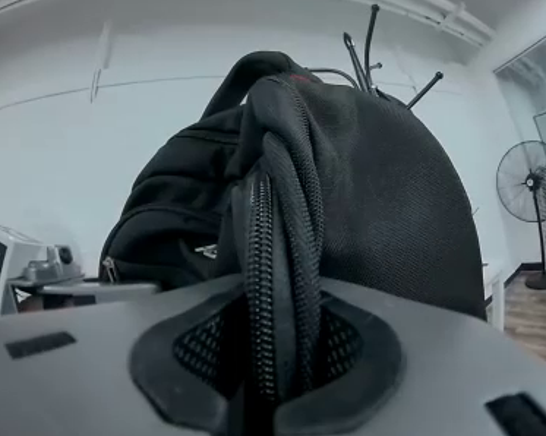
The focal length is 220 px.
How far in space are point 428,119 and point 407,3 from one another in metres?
1.025

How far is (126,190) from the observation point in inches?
41.87

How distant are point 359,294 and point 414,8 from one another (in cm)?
234.5

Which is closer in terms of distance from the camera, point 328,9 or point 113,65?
point 113,65

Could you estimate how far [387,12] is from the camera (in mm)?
1557

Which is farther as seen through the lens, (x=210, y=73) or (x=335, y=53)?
(x=335, y=53)

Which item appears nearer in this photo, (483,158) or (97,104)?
(97,104)

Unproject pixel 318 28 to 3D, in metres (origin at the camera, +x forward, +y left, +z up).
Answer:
(1.387, -0.381, 1.555)

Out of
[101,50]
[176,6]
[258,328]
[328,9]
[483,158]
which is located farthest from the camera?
[483,158]

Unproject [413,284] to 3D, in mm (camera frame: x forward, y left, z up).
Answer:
(125, -86, -44)

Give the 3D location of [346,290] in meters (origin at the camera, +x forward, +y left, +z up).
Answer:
(0.100, -0.033, -0.034)

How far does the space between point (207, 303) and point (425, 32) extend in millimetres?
3183

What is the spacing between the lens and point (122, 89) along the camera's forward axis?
3.489ft

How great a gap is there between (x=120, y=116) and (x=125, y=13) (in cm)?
95.6

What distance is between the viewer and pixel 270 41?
1.292m

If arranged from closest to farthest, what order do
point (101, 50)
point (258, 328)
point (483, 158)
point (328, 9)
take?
point (258, 328) → point (101, 50) → point (328, 9) → point (483, 158)

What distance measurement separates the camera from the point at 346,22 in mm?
1449

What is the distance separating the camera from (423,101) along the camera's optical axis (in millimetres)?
1539

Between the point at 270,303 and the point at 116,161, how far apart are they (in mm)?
1333

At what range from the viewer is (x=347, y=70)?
1.409 metres

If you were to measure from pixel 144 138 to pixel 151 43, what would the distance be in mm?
746

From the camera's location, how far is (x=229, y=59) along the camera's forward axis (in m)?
1.219

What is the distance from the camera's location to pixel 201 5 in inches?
46.43
